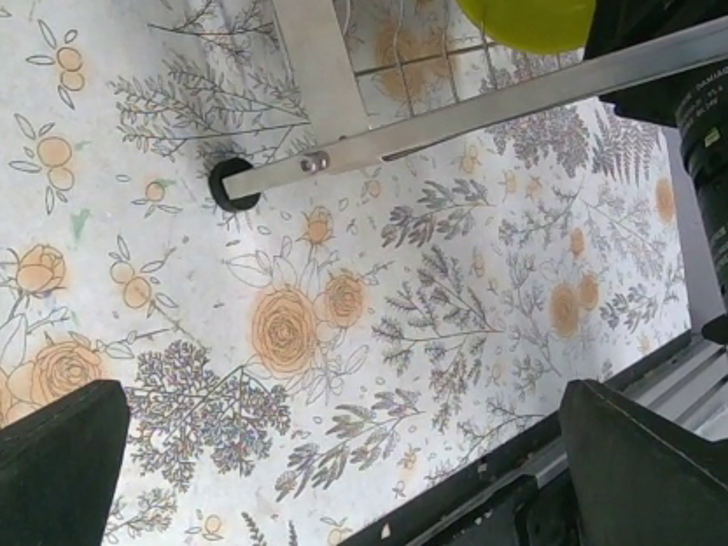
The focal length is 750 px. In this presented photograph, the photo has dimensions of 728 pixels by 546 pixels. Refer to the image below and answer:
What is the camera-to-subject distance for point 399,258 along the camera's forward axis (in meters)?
0.412

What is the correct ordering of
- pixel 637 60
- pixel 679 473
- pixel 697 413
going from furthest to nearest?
pixel 697 413 → pixel 637 60 → pixel 679 473

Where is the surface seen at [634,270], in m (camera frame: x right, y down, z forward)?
(0.224, -0.002, 0.625)

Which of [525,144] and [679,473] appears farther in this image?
[525,144]

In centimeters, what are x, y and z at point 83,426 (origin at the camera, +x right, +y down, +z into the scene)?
(-4.6, 2.5, 12.3)

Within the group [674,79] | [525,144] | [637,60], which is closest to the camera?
[637,60]

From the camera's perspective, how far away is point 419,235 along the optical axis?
1.396 feet

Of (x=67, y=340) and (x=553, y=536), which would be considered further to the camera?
(x=553, y=536)

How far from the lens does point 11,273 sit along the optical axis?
261mm

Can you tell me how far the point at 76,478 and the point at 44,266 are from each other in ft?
0.553

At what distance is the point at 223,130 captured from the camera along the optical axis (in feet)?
1.090

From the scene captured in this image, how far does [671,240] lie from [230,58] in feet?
1.606

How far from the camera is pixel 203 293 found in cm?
31.8

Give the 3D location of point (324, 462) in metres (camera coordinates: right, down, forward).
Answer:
(-0.019, 0.092, 0.360)

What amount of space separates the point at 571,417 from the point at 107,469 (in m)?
0.087

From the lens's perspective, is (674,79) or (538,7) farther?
(538,7)

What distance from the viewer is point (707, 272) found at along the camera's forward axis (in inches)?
29.84

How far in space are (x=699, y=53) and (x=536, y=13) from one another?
21.0 centimetres

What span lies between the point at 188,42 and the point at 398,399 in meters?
0.206

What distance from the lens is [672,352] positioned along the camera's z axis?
0.686 m

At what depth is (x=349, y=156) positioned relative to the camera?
0.919 ft

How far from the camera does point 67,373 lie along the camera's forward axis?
27.3 centimetres

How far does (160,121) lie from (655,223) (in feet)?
1.610
